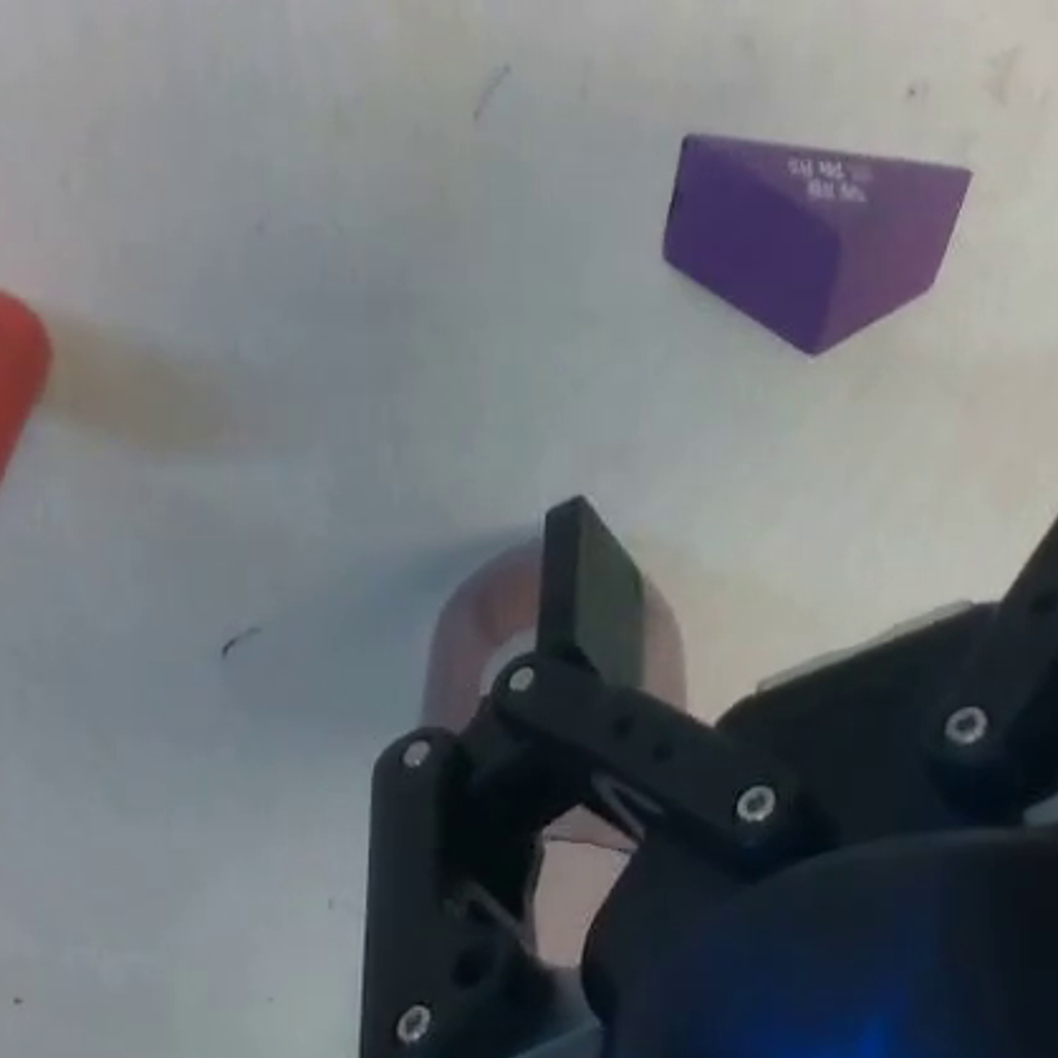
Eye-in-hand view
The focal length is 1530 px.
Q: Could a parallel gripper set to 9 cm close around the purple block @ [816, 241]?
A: Yes.
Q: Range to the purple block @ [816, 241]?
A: Roughly 28.8 cm from the viewpoint.
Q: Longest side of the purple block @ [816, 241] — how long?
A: close to 5.6 cm
